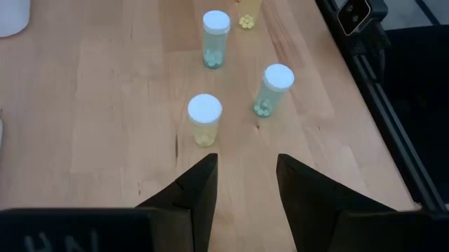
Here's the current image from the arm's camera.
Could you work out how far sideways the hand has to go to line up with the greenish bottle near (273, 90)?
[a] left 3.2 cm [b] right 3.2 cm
b
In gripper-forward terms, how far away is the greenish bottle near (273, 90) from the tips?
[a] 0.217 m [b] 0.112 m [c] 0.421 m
b
